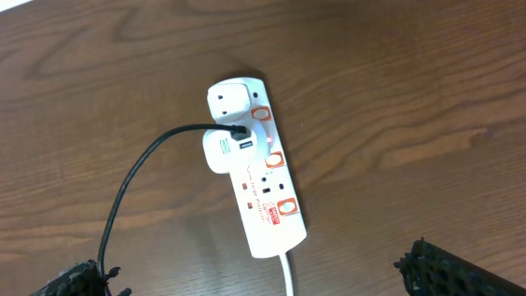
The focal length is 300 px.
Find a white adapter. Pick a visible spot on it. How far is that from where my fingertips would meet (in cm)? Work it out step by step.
Where the fingertips would meet: pixel (242, 278), depth ≈ 9.5 cm
White adapter: pixel (249, 157), depth ≈ 31.3 cm
Forward = object depth - fingertip depth = 31.3 - 9.5 = 21.8 cm
Right of the fingertips ≈ 0.6 cm
Down from the fingertips ≈ -4.5 cm
Total distance = √(forward² + right² + down²) = √(21.8² + 0.6² + (-4.5)²) = 22.3 cm
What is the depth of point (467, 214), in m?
0.335
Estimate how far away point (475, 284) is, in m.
0.068
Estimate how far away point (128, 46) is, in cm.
40.4
